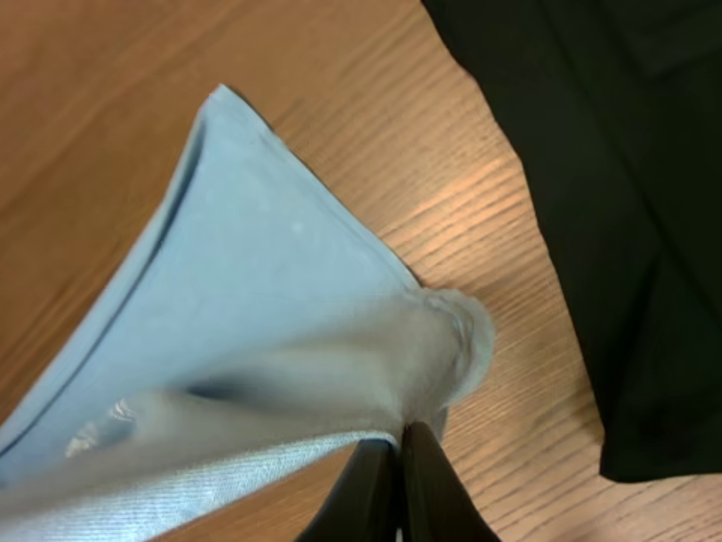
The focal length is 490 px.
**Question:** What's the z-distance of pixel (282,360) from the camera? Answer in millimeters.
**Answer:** 374 mm.

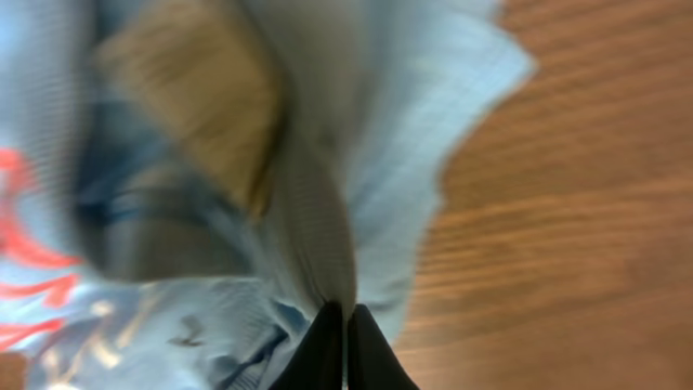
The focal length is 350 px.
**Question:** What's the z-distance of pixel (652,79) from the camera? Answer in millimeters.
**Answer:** 161 mm.

